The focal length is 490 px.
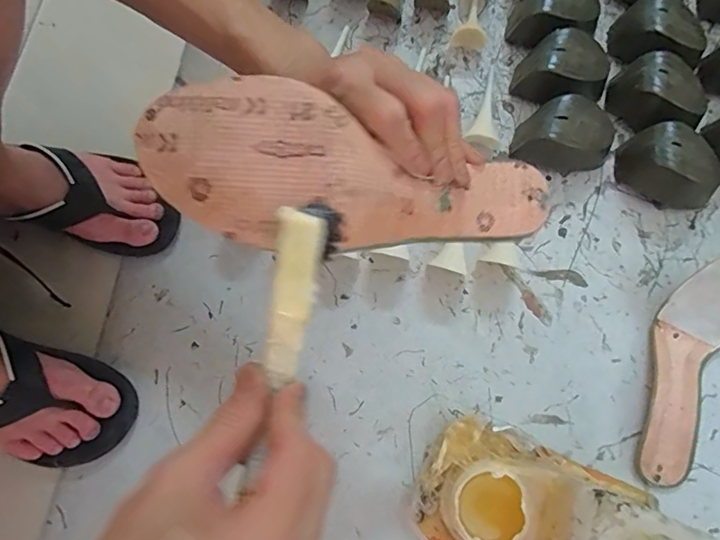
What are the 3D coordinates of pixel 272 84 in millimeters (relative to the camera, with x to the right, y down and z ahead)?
(-44, -95, 250)

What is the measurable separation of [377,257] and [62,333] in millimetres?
356

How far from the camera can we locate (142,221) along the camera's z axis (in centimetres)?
52.6

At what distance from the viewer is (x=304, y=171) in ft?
0.810

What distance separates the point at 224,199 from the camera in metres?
0.252

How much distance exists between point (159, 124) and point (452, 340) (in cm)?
37.3

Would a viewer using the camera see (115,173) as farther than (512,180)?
Yes

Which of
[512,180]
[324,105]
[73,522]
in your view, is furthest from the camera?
[73,522]

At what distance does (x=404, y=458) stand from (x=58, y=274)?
0.429 meters

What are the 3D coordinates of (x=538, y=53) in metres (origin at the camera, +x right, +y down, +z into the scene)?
(0.209, -0.253, 0.573)

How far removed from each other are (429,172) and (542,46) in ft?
1.300

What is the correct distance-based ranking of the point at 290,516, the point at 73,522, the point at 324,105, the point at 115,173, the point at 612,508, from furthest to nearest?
1. the point at 115,173
2. the point at 73,522
3. the point at 612,508
4. the point at 324,105
5. the point at 290,516

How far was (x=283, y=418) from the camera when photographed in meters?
0.220

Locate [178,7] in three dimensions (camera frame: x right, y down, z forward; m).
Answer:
(-0.124, -0.179, 0.334)

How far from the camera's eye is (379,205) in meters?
0.257

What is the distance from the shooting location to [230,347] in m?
0.520

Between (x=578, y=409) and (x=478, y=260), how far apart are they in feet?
0.614

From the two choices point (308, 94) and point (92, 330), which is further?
point (92, 330)

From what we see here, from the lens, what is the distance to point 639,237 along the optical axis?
0.569 m

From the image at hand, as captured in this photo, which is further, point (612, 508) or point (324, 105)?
point (612, 508)

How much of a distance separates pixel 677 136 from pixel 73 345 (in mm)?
697

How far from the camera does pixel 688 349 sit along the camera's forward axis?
1.730ft

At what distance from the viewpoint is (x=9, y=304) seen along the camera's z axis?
1.729 ft
